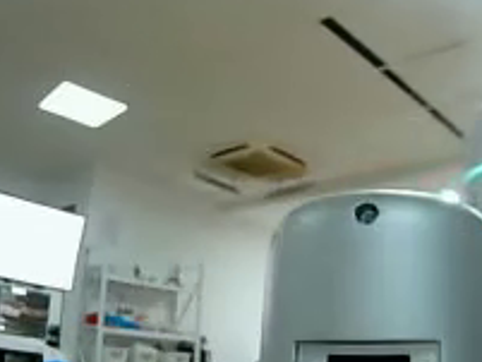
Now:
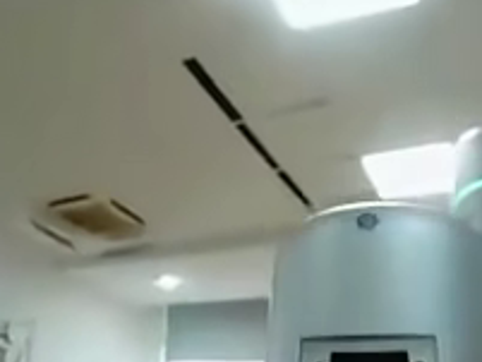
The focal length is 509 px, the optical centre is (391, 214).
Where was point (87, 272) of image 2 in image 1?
[254, 212]
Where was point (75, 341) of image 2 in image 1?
[245, 278]
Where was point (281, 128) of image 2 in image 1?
[425, 70]
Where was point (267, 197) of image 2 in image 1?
[421, 133]
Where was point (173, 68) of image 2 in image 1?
[311, 27]
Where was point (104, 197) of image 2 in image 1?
[262, 145]
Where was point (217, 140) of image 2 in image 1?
[364, 85]
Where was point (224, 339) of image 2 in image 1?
hidden
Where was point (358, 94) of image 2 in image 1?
out of view
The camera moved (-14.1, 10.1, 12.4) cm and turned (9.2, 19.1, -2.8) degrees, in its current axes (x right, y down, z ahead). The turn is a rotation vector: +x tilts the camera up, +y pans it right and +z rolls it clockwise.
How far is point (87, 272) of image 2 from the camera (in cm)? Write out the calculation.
Match in image 1: (254, 212)
Lens distortion: too large to triangulate
Depth by eye ≈ 462.7 cm
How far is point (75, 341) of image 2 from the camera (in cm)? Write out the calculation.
Match in image 1: (245, 278)
Lens distortion: too large to triangulate
Depth by eye ≈ 439.7 cm
